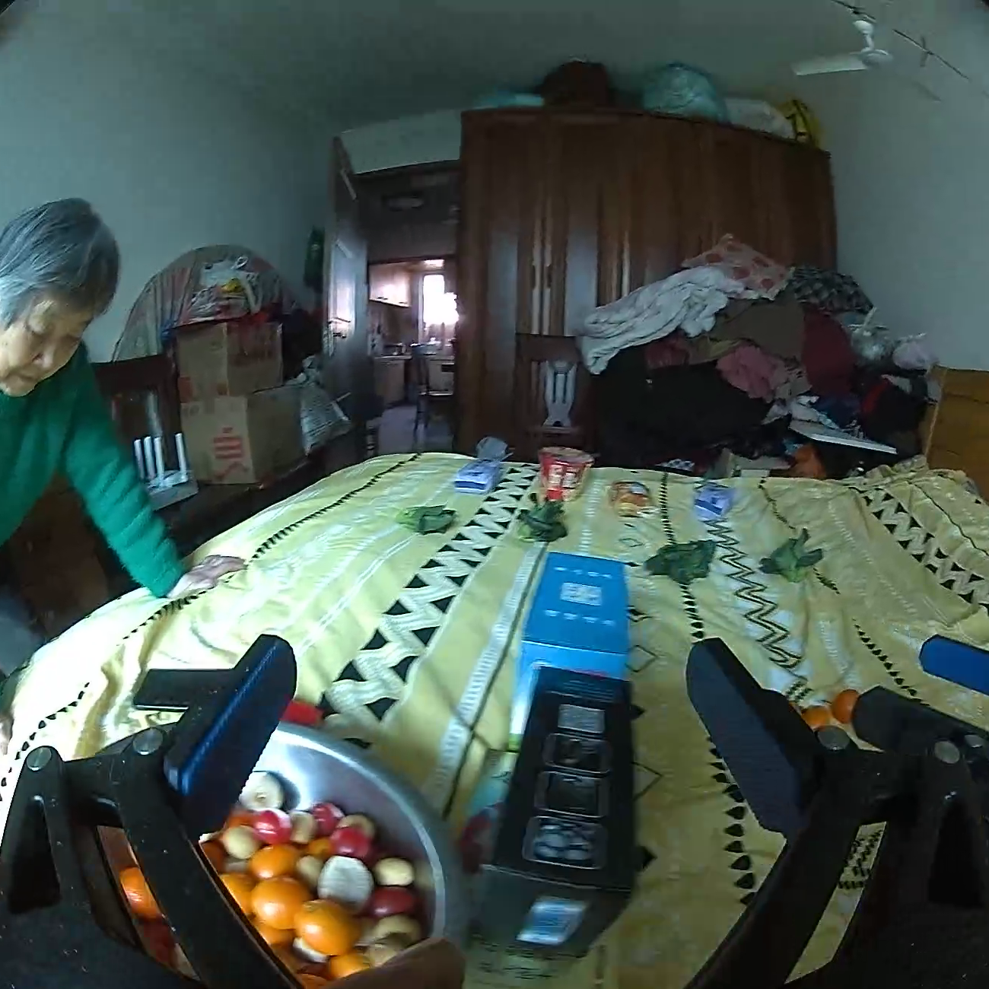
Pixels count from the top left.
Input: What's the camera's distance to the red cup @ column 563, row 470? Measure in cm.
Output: About 111.1 cm
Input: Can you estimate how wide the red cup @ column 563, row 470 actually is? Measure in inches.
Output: About 4.4 in
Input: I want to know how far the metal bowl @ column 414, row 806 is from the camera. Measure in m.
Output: About 0.266 m
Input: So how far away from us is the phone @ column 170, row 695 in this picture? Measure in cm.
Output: About 40.2 cm
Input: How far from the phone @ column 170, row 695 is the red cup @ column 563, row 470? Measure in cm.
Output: About 93.3 cm
